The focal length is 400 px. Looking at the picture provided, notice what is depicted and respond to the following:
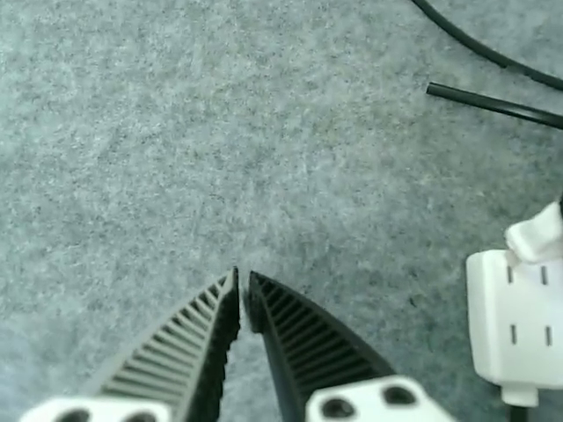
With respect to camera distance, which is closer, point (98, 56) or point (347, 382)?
point (347, 382)

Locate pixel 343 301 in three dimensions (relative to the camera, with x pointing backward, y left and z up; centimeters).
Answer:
(-17.2, -2.7, -3.9)

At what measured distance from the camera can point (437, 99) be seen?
0.627ft

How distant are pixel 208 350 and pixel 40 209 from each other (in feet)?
0.50

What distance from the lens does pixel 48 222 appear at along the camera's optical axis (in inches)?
7.60

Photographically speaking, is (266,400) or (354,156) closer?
(266,400)

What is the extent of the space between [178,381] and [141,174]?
0.445 ft

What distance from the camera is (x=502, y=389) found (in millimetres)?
150

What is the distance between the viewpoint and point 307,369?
0.265 ft

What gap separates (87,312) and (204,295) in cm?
10.1

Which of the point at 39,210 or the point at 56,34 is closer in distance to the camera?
the point at 39,210

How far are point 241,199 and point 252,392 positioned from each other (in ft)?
0.28

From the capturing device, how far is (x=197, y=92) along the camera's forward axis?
203mm

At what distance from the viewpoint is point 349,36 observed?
0.20 meters

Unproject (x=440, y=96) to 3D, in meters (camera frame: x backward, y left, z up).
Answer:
(-0.190, -0.076, 0.055)

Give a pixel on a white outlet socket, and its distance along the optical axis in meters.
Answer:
(519, 330), 0.145 meters

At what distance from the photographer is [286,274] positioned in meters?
0.18

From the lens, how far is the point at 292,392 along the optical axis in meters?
0.08
